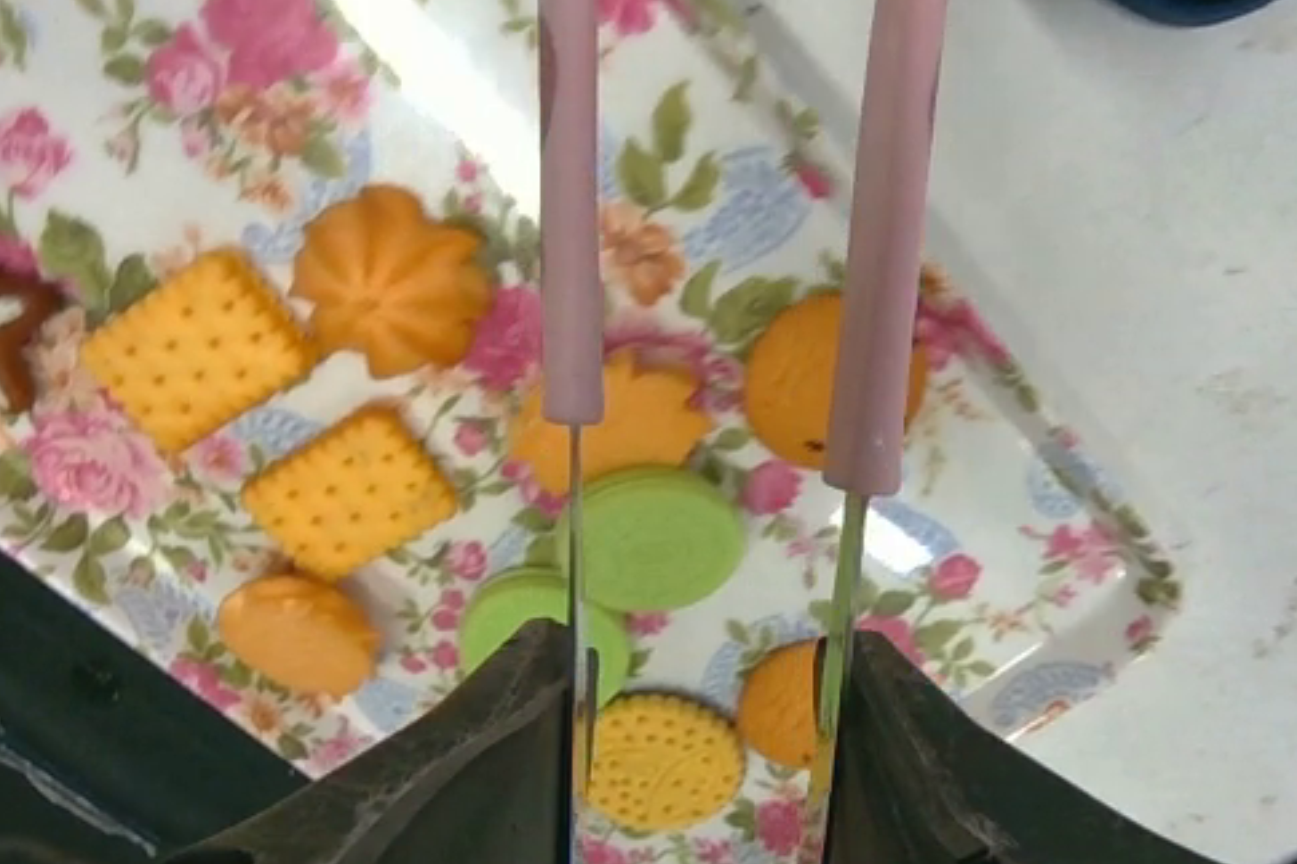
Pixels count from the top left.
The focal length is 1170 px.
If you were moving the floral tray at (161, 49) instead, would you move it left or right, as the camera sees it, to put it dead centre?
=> right
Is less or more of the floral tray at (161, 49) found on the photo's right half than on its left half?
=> less
